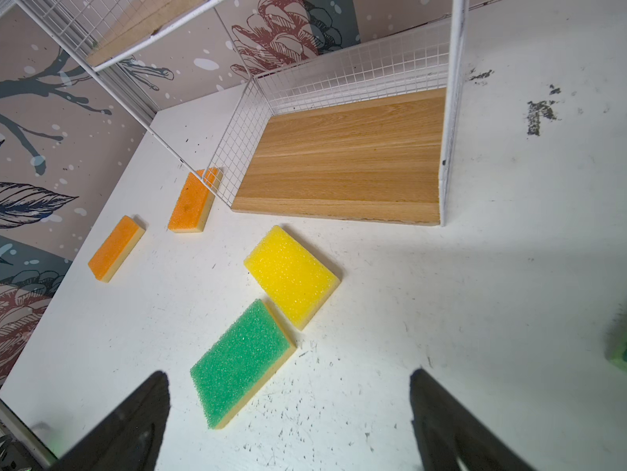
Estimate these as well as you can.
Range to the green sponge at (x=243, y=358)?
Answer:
286mm
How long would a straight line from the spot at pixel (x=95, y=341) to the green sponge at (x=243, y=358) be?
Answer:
323mm
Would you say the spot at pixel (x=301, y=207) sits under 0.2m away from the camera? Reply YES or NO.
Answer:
NO
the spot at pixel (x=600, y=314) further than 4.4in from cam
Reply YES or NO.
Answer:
YES
